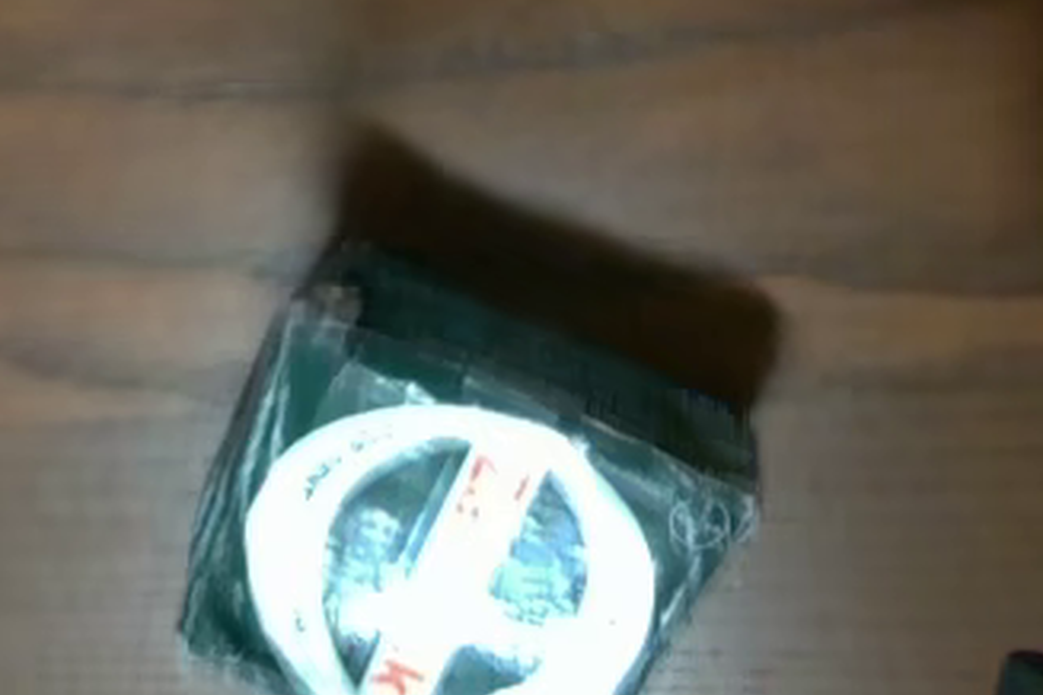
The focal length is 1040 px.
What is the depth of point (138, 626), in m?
0.18
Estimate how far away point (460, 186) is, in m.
0.14
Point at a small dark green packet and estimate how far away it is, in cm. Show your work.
Pixel: (476, 518)
Opposite edges: (233, 421), (671, 635)
Size in pixels = √((671 − 233)² + (635 − 421)²) = 487 px
True size ≈ 6.4 cm
Depth = focal length × true size ÷ size in pixels = 1040 × 6.4 ÷ 487 = 13.7 cm
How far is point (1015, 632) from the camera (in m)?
0.15
